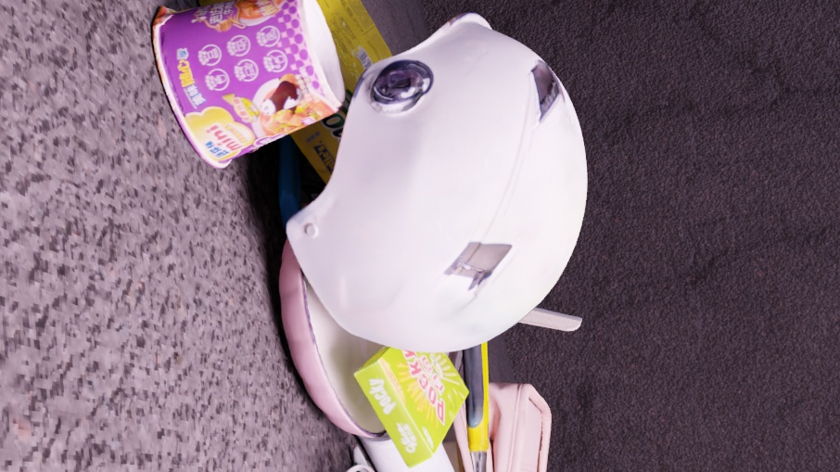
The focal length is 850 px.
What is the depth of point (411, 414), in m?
0.69
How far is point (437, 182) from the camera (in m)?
0.55
